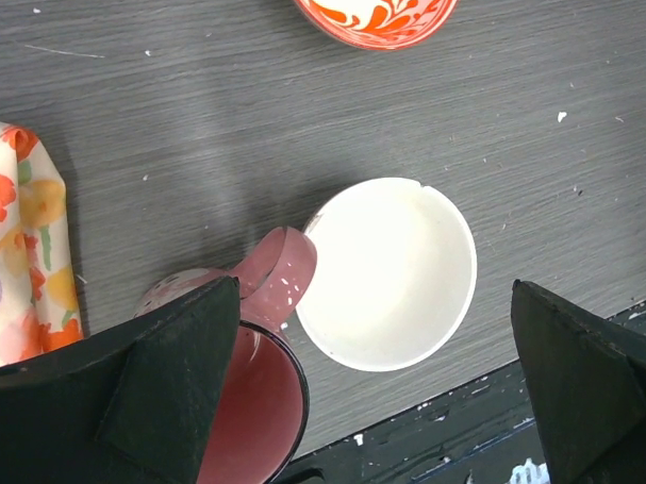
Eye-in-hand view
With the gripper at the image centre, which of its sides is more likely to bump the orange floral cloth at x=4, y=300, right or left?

left

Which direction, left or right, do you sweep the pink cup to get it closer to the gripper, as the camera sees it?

right

